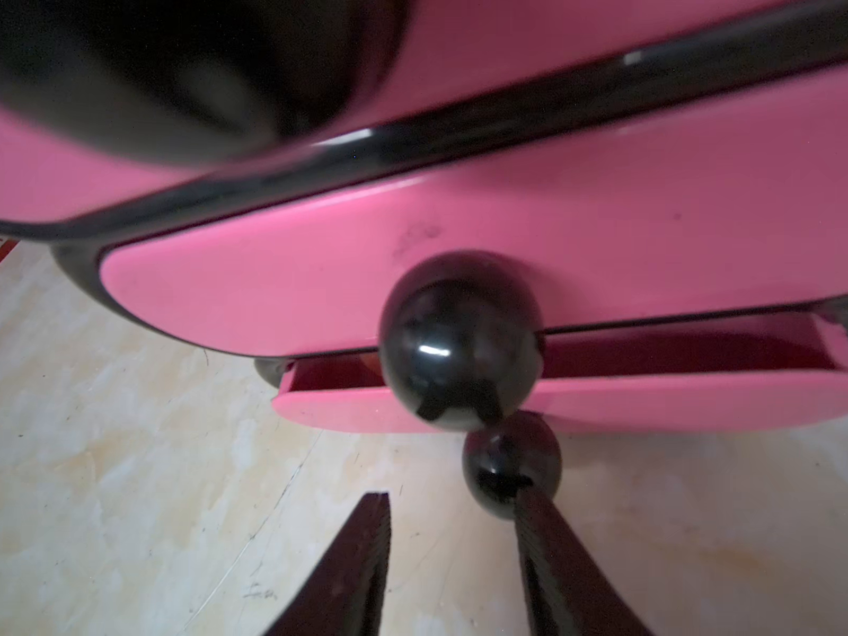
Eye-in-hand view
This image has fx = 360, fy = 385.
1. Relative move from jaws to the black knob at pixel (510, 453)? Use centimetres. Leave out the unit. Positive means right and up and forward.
[1.7, 1.0, 1.1]
